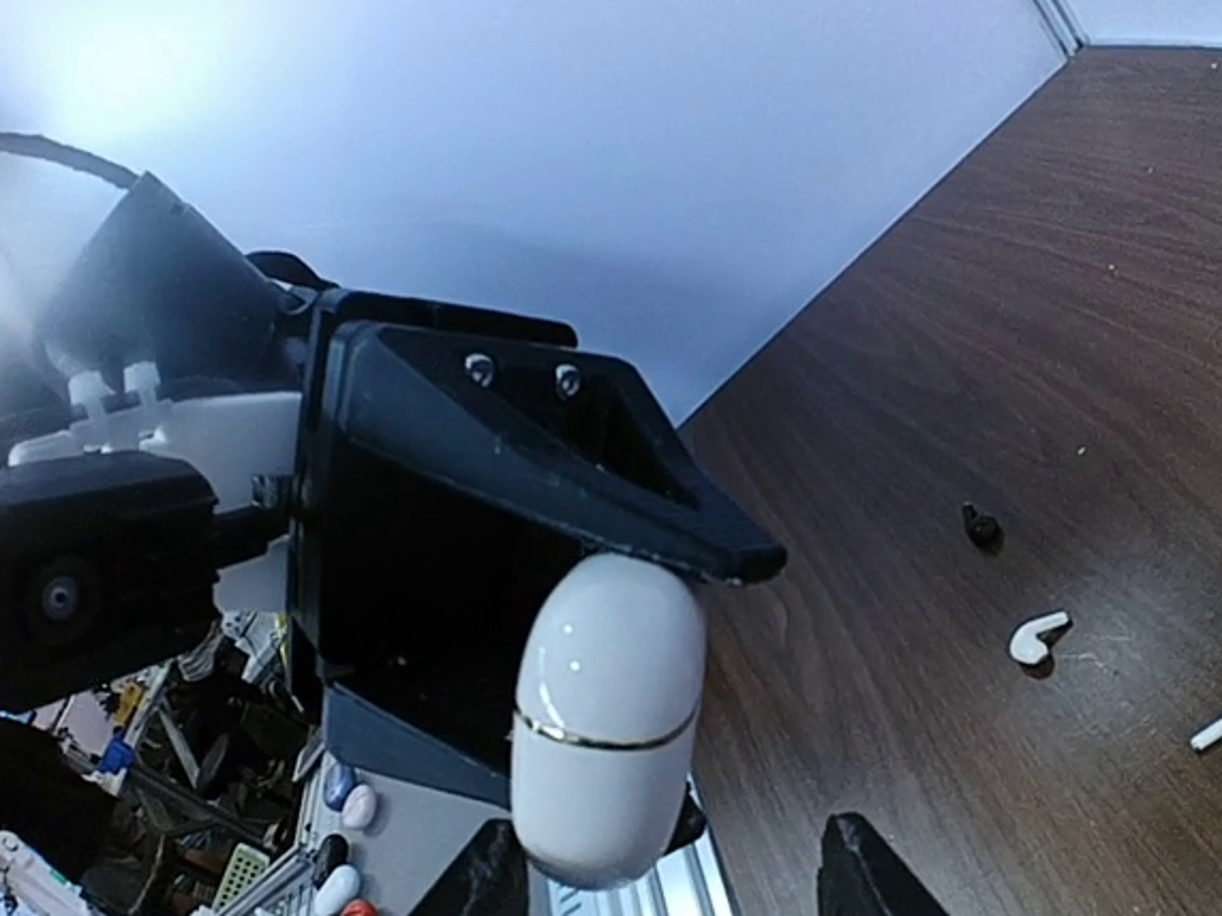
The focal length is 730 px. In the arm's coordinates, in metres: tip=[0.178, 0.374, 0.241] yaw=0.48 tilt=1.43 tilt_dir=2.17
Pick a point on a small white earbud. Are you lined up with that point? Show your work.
Small white earbud: pixel (1030, 651)
Spot straight below the gripper: (675, 855)
Offset right in the image ≈ 0.030 m
Offset up in the image ≈ 0.150 m
Image right, in the arm's axes = (cos(yaw), sin(yaw)) = (cos(0.48), sin(0.48)) = (0.887, 0.462)
Image up, in the arm's axes = (-sin(yaw), cos(yaw)) = (-0.462, 0.887)
Move = offset right * image right + offset up * image up = 0.030 * (0.887, 0.462) + 0.150 * (-0.462, 0.887) = (-0.043, 0.147) m
Goal = tip + move = (0.178, 0.374) + (-0.043, 0.147) = (0.135, 0.521) m
Length of the move = sqrt((-0.043)^2 + 0.147^2) = 0.153 m
Lined up (within 0.02 m)? 0.153 >= 0.02, so no
